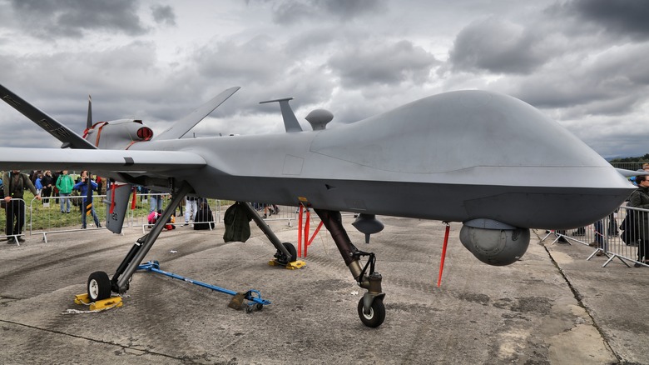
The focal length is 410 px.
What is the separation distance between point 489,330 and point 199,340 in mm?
3280

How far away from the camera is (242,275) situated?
23.3 feet

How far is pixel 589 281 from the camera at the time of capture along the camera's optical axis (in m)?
6.70

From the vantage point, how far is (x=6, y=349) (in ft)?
13.7

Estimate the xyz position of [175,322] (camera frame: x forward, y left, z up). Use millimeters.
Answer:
(4910, 1799, -1688)

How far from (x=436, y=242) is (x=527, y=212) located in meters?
7.25

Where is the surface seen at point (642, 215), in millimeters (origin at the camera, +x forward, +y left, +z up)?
(7703, -6046, -624)

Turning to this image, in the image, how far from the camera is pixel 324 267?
7.53m

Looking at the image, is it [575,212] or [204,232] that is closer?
[575,212]

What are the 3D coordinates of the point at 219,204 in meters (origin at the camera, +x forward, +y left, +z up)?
(14.42, 3.74, -0.78)

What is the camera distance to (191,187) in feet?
19.3

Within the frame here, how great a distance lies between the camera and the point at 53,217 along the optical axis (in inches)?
584

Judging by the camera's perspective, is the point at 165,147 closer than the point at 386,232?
Yes

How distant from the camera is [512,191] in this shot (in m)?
3.03

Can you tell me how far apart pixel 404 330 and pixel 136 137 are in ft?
17.7

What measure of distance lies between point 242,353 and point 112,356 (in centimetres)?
128

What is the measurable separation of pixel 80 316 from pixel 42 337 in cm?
66

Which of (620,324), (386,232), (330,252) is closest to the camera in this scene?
(620,324)

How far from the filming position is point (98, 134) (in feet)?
24.2

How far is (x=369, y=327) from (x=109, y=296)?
3.53 meters

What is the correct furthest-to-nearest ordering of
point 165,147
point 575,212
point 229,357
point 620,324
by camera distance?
point 165,147
point 620,324
point 229,357
point 575,212

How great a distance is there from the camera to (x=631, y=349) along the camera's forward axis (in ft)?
13.8

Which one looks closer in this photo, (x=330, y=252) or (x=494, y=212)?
(x=494, y=212)
